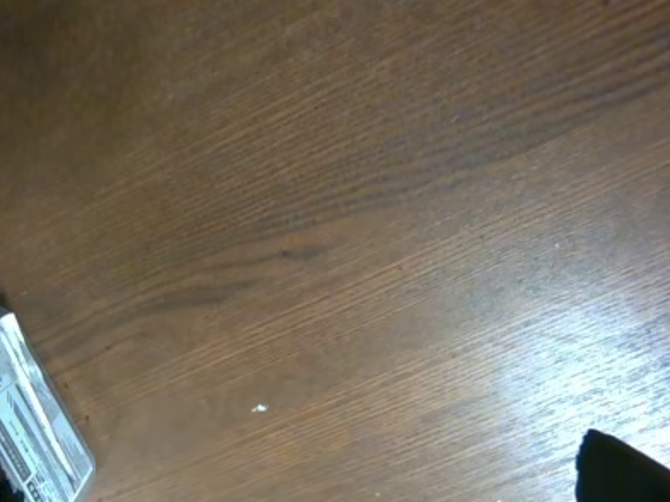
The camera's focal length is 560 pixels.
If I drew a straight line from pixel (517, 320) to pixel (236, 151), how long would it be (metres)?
about 0.157 m
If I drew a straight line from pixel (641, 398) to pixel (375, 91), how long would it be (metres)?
about 0.200 m
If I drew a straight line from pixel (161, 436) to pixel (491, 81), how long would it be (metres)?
about 0.237 m
